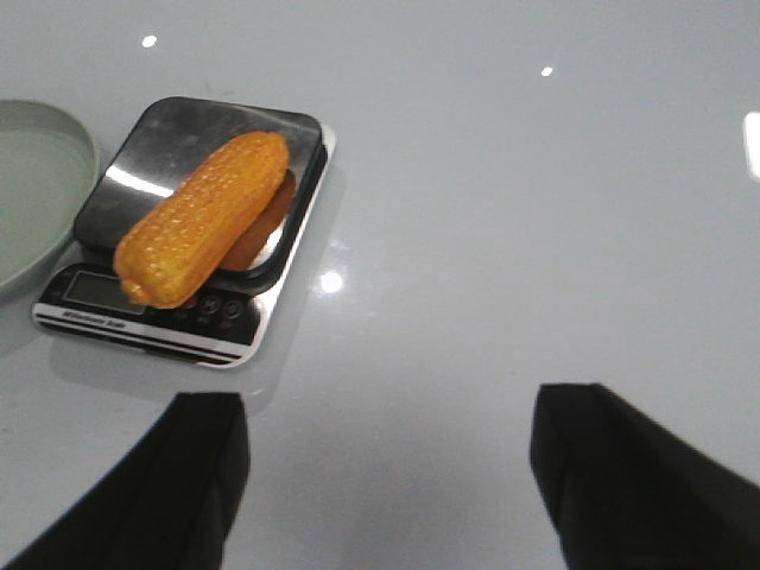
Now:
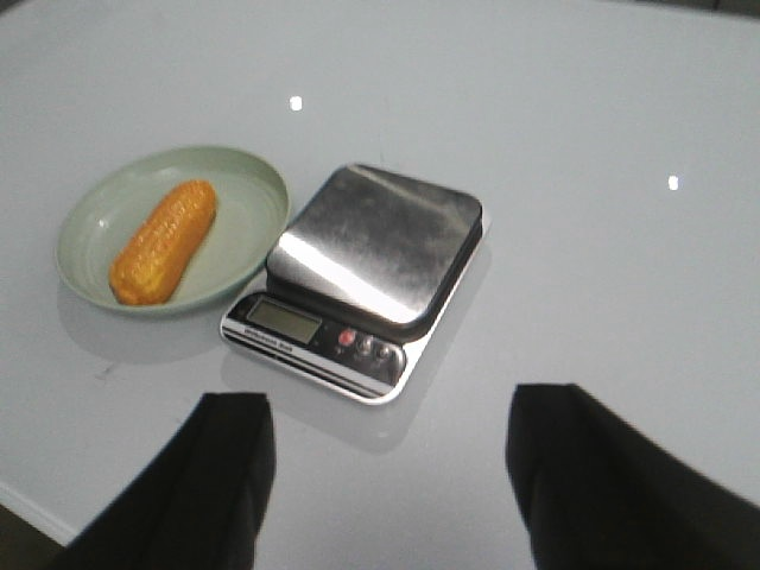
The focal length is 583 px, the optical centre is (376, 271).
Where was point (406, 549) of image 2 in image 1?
[291, 514]
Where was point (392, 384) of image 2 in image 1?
[249, 342]
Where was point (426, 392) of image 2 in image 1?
[291, 341]
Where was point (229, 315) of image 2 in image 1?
[42, 299]
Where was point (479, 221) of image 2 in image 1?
[320, 142]
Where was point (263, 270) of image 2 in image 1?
[73, 239]
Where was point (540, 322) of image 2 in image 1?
[401, 242]
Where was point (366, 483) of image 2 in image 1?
hidden
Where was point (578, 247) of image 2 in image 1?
[430, 155]
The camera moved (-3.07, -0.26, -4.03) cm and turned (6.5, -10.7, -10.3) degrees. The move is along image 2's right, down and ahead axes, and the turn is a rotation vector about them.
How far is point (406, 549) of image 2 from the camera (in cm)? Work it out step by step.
Match in image 1: (291, 514)
Lens distortion: small
With the camera's turn undone = (291, 514) rotated by (-6.5, 10.7, 10.3) degrees = (349, 580)
Shift in x = 349 - 406 = -57 px
Pixels from centre = 349 - 376 = -27 px
Depth = (focal length * move right - pixels from centre * move ahead) / shift = (583 * (-3.07) - (-27) * (-4.03)) / (-57) = (-1789.81 - 108.81) / (-57) = -1898.62 / (-57) = 33.3 cm
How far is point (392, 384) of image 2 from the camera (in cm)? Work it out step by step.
Match in image 1: (249, 342)
Lens distortion: small
With the camera's turn undone = (249, 342) rotated by (-6.5, 10.7, 10.3) degrees = (342, 393)
Shift in x = 342 - 392 = -50 px
Pixels from centre = 342 - 376 = -34 px
Depth = (focal length * move right - pixels from centre * move ahead) / shift = (583 * (-3.07) - (-34) * (-4.03)) / (-50) = (-1789.81 - 137.02) / (-50) = -1926.83 / (-50) = 38.5 cm
